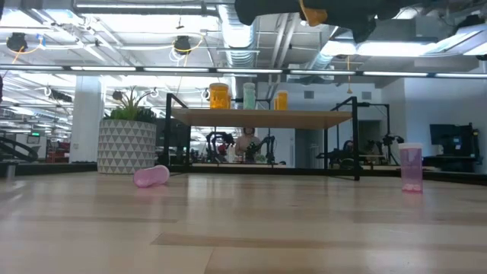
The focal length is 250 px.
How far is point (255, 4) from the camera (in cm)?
34.2
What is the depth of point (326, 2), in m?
0.263
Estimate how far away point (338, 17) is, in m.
0.299
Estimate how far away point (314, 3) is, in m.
0.269
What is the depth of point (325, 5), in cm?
26.8
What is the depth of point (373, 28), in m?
0.327
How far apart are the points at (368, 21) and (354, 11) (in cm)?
4.9
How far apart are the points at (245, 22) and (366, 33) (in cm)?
17.5
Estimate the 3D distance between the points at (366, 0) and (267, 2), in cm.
13.6
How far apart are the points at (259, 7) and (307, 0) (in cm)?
8.8
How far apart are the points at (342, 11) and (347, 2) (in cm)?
4.7
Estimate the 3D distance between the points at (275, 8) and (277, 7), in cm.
0.3
